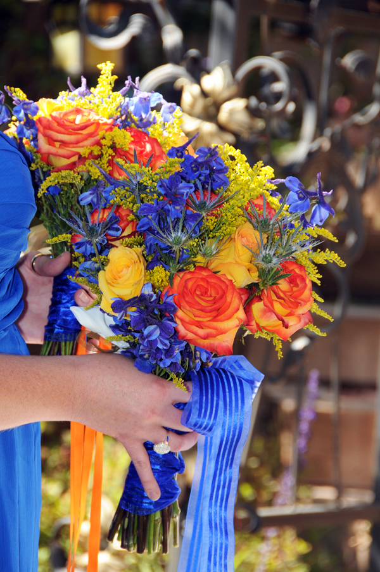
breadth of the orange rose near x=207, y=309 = 8.0 centimeters
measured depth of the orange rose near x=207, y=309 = 58.9 centimeters
